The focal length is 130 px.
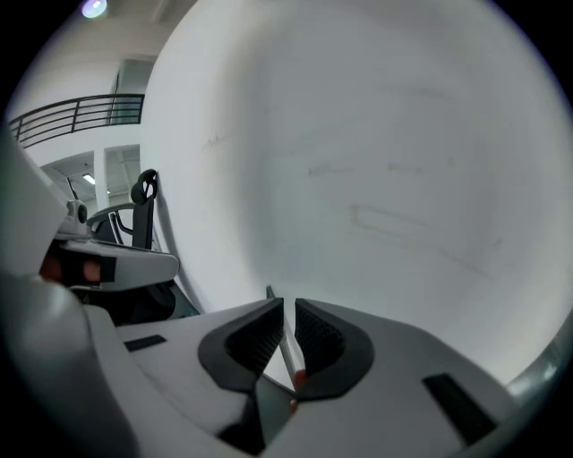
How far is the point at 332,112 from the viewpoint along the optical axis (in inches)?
4.34

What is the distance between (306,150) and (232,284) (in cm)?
35.9

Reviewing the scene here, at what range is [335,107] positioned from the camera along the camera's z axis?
0.107m

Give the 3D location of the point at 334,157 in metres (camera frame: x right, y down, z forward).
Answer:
(0.048, -0.075, 0.127)

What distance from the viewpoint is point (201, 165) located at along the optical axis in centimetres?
26.3

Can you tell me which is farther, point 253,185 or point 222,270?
point 222,270

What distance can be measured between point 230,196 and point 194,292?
0.805 meters

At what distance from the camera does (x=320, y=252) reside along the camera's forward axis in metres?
0.171

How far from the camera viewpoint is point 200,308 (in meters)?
0.773

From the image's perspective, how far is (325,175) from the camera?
138 millimetres

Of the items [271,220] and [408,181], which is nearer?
[408,181]

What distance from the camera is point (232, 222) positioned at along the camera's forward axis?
0.255 meters

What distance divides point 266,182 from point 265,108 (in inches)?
4.17

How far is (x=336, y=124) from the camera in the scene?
0.372 feet

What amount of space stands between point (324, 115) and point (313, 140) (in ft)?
0.099

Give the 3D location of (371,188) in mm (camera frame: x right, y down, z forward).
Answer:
(80, -41, 117)

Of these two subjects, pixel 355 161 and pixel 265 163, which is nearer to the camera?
pixel 355 161

